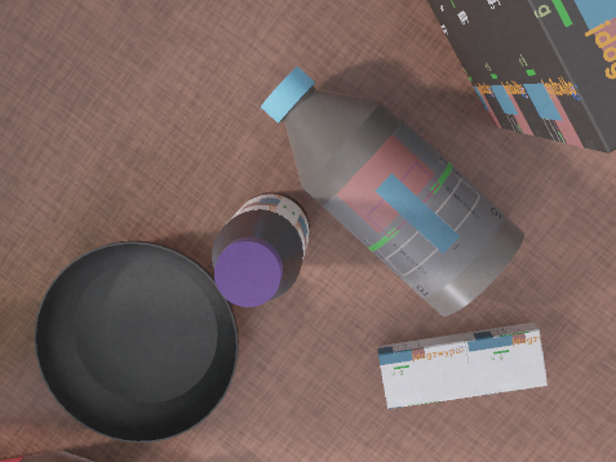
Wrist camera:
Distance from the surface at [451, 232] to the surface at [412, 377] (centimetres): 10.3
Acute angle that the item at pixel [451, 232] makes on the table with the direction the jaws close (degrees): 42
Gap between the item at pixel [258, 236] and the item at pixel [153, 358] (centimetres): 1.7
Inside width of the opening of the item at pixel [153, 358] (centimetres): 11.8
